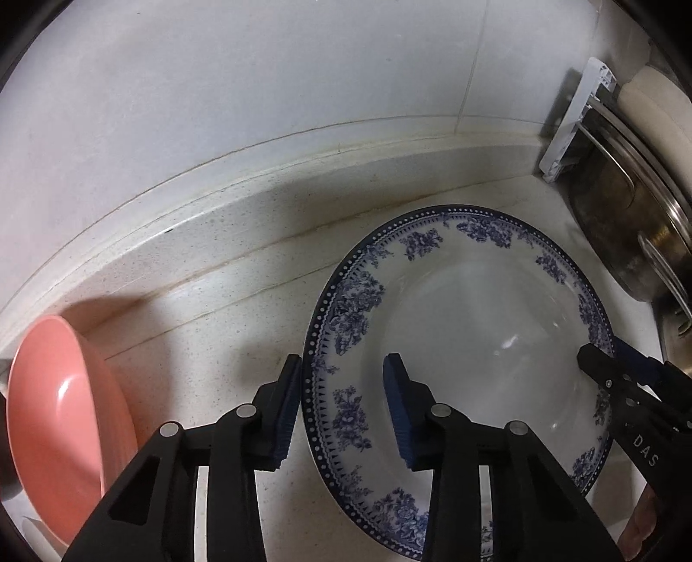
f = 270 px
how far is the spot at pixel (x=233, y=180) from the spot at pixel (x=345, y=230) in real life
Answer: Estimated: 7.1 centimeters.
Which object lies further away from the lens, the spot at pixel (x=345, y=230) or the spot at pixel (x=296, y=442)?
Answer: The spot at pixel (x=345, y=230) is the more distant one.
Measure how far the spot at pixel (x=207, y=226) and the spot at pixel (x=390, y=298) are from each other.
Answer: It's about 9.7 centimeters.
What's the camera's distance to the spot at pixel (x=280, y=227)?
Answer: The depth is 14.0 centimeters.
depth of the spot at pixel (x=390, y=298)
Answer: Somewhere near 12.9 centimeters.
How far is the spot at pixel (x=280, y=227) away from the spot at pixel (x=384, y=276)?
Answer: I get 6.3 centimeters.
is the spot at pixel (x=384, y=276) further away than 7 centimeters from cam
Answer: yes
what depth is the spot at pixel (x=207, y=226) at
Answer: Looks like 11.6 centimeters.
